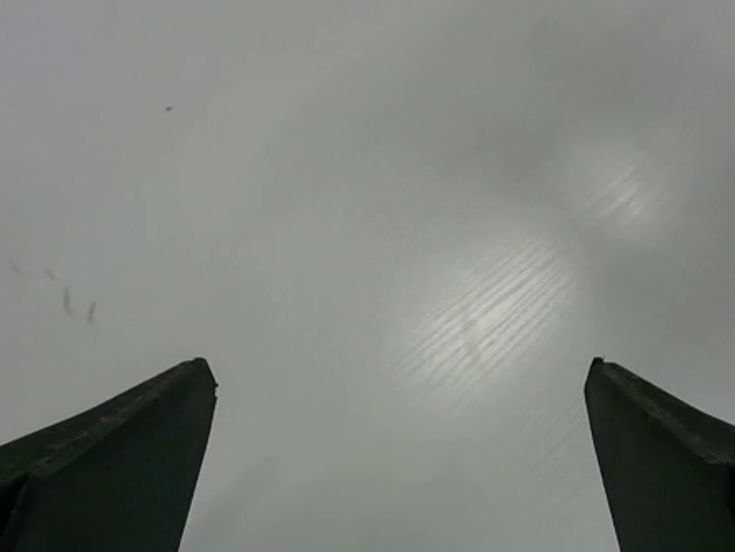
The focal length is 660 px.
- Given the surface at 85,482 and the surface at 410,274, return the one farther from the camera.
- The surface at 410,274
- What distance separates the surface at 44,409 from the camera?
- 15.9 inches
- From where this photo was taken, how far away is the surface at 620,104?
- 16.9 inches
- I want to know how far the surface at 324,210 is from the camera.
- 16.6 inches
